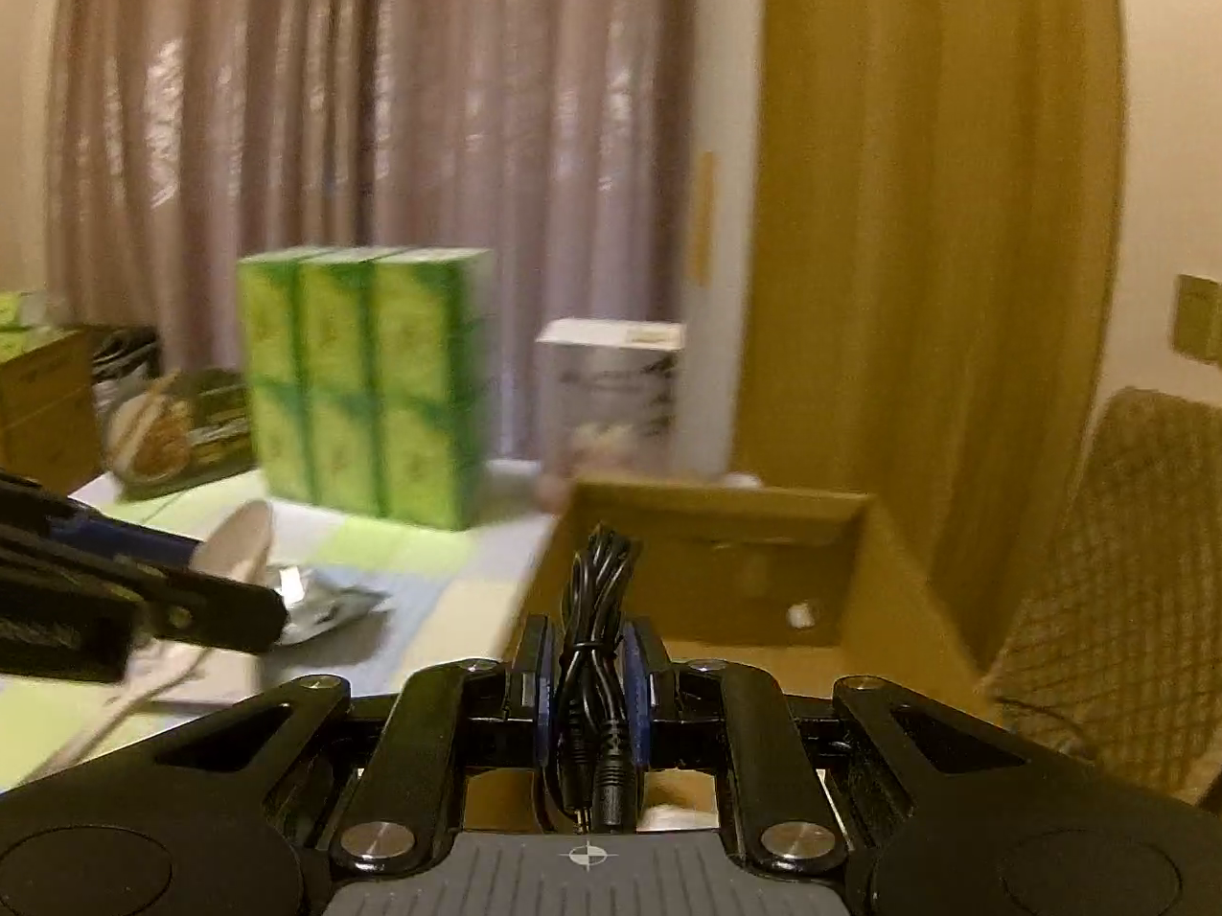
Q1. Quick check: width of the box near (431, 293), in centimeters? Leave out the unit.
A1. 10.1

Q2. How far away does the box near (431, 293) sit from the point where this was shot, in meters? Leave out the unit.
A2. 0.602

